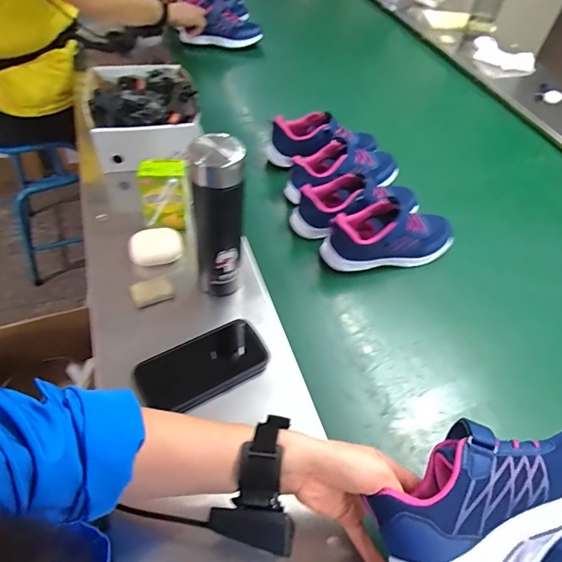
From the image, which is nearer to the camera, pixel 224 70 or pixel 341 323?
pixel 341 323

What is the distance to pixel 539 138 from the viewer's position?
0.987 m

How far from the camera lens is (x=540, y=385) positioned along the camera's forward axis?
0.592 m

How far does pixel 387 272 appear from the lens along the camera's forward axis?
2.238ft

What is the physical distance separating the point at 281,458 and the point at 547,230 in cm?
69.9

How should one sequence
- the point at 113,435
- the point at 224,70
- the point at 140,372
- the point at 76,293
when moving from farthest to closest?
the point at 76,293
the point at 224,70
the point at 140,372
the point at 113,435

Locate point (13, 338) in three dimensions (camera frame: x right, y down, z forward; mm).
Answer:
(-520, 113, 814)

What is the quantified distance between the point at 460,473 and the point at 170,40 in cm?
123.5

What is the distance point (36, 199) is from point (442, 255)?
1.565 meters

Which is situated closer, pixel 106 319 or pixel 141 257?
pixel 106 319

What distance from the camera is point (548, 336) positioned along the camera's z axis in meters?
0.636

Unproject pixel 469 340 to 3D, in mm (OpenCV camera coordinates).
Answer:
(279, 89, 622)

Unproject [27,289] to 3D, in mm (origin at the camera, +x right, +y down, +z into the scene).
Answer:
(-856, 27, 1412)

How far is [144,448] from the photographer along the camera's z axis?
0.347 m

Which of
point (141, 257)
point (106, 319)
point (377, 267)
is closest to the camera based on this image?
point (106, 319)

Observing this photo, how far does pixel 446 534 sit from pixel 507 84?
2.748 metres

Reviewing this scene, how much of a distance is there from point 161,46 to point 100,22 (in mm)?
204

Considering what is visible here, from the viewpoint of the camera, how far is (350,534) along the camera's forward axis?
0.379 meters

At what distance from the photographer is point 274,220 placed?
2.686 feet

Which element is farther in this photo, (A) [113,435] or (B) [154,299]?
(B) [154,299]

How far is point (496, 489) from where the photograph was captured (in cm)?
33.2

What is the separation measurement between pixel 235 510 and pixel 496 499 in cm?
21.0

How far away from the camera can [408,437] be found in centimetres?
52.0
